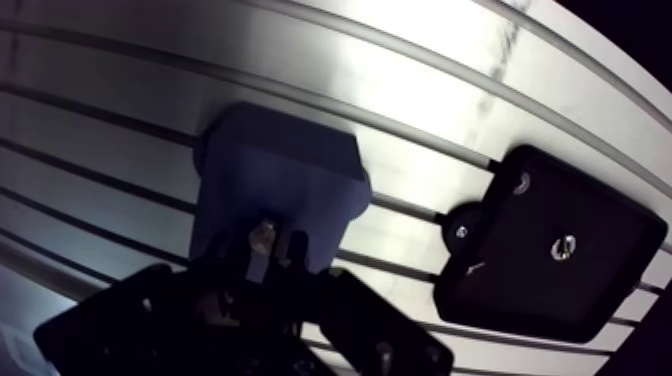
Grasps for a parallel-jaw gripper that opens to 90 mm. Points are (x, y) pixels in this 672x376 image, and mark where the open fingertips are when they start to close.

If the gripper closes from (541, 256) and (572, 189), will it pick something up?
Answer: No

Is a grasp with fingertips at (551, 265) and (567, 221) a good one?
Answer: Yes

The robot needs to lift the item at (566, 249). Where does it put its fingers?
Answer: [[542, 263], [581, 224]]

